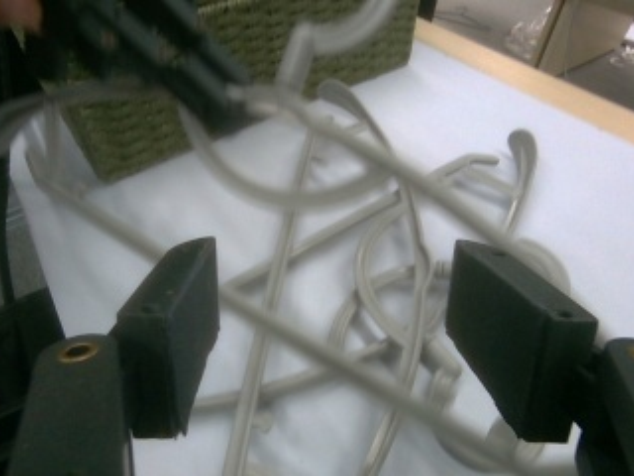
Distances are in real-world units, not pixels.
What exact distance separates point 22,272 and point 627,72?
2348 millimetres

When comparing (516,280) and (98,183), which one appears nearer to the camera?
(516,280)

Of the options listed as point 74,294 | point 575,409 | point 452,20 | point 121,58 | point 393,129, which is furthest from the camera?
point 452,20

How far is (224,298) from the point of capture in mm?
298

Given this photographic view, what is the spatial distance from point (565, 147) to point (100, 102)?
0.414 meters

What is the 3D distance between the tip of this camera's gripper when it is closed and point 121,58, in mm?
141

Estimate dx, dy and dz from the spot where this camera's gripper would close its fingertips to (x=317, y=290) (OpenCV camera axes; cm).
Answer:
(-0.3, 3.1, 19.3)

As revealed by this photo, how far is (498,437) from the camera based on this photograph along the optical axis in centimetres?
23.8

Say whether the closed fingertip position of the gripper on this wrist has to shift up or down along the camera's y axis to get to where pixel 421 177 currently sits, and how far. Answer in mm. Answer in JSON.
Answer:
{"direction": "up", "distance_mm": 58}

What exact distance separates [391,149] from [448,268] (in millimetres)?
138

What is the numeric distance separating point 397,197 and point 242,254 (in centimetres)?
13.5

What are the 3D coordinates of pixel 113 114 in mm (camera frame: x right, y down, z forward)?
(-168, -102, 346)

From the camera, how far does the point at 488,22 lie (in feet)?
7.226

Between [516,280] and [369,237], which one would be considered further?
[369,237]

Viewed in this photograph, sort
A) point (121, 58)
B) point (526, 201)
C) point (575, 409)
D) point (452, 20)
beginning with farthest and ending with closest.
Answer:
point (452, 20), point (526, 201), point (121, 58), point (575, 409)

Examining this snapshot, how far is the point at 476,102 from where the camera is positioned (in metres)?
0.466

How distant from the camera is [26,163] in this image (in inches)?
15.66

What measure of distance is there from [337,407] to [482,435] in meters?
0.081

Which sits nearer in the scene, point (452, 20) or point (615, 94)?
point (615, 94)

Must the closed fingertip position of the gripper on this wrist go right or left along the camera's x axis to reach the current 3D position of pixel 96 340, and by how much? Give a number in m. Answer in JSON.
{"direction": "left", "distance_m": 0.038}

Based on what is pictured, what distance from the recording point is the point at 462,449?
0.771ft

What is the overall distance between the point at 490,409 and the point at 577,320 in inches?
8.17

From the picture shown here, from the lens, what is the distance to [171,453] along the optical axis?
0.765 feet

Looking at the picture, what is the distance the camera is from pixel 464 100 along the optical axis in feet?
1.538

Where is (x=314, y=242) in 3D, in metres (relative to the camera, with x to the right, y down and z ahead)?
(-0.003, 0.004, 0.328)

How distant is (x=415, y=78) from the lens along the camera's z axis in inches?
19.75

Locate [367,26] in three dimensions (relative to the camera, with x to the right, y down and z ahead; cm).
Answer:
(5.1, -21.4, 43.9)
